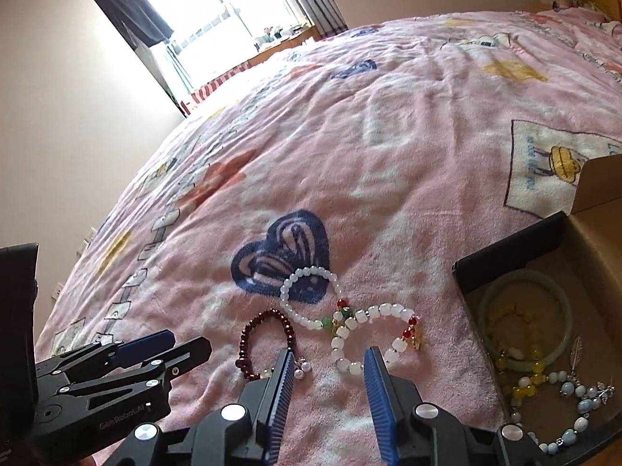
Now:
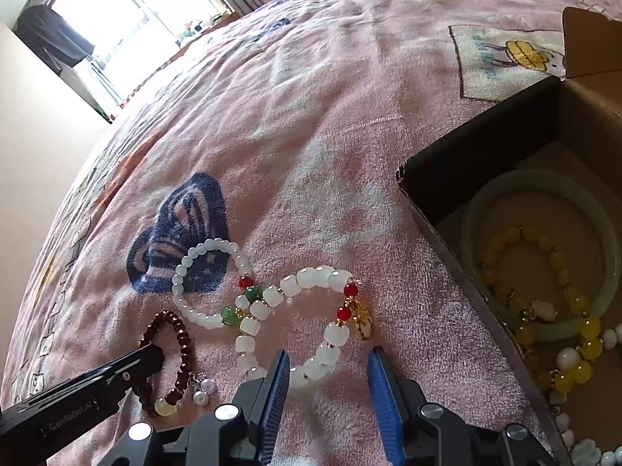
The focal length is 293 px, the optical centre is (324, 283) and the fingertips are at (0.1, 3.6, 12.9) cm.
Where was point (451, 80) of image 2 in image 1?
[501, 187]
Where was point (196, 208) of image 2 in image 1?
[303, 239]
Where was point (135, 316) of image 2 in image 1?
[240, 308]
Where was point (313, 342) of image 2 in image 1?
[384, 347]
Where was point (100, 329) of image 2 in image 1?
[196, 310]
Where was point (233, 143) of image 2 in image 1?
[336, 194]
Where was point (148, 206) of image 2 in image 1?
[254, 222]
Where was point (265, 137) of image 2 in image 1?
[363, 199]
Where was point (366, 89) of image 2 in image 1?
[441, 181]
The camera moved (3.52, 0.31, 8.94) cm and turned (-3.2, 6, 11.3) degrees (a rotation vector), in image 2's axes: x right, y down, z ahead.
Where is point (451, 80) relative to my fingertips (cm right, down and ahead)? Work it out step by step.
In image 1: (501, 187)
Lens distortion: too large to triangulate
Estimated depth: about 14.7 cm
Right of the camera: about 8.5 cm
Down from the camera: about -13.5 cm
Offset = (right, down, depth) - fingertips = (8.5, -13.5, 14.7) - (0.1, 3.6, 12.9) = (8.4, -17.1, 1.8) cm
Would closing now pinch that exact spot? no
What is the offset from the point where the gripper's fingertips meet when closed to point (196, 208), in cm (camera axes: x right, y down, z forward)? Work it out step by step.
In image 1: (303, 239)
Lens distortion: too large to triangulate
Estimated depth: about 20.4 cm
Right of the camera: about -9.8 cm
Down from the camera: about -5.7 cm
Offset = (right, down, depth) - fingertips = (-9.8, -5.7, 20.4) - (0.1, 3.6, 12.9) = (-9.9, -9.3, 7.5) cm
Would closing now pinch that exact spot? no
